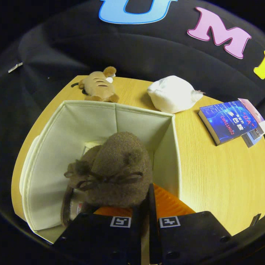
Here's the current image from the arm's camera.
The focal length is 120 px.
Could you figure out which of the round wooden table @ (224, 176) and the open cream fabric storage box @ (55, 147) is farther away?
(a) the round wooden table
(b) the open cream fabric storage box
a
What's nearer the camera in this picture, the brown plush toy @ (99, 86) or the white plush @ (172, 93)?
(a) the brown plush toy
(b) the white plush
b
depth of the surface at (162, 83)
(a) 62.9 centimetres
(b) 35.2 centimetres
b
Depth to the surface at (48, 139), please.
(a) 25.2 centimetres
(b) 11.2 centimetres
(c) 7.5 centimetres
(d) 16.8 centimetres
d
Of the two, the surface at (74, 108) and the surface at (240, 190), which is closest to the camera?
(a) the surface at (240, 190)
(b) the surface at (74, 108)
b
